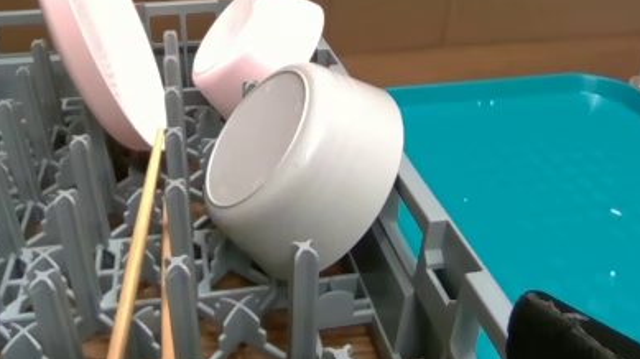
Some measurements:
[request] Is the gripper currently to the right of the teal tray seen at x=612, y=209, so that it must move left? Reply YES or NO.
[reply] NO
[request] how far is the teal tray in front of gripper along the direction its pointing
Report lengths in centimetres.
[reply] Around 24.0 cm forward.
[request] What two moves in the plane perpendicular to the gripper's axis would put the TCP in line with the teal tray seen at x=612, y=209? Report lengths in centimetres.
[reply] Shift 25.3 cm right and 14.8 cm down.
